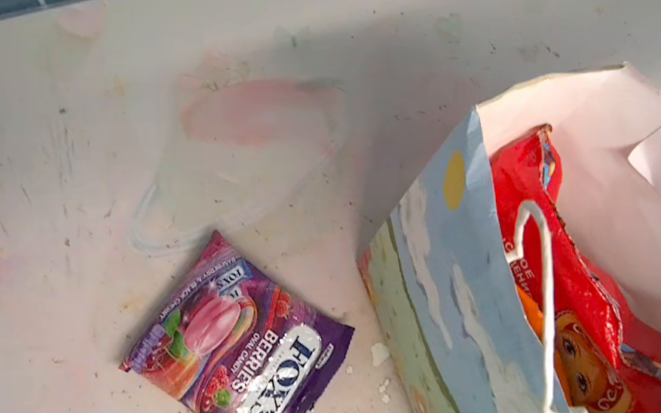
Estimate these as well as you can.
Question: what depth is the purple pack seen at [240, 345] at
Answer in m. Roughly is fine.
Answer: 0.44 metres

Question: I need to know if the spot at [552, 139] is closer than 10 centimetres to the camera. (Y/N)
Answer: N

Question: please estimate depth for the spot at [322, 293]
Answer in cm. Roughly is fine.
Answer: 49 centimetres

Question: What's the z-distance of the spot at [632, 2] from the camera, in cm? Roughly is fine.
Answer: 67 centimetres

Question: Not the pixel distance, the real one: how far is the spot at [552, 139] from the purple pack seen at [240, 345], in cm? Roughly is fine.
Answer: 29 centimetres

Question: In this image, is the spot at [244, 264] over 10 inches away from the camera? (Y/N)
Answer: Y

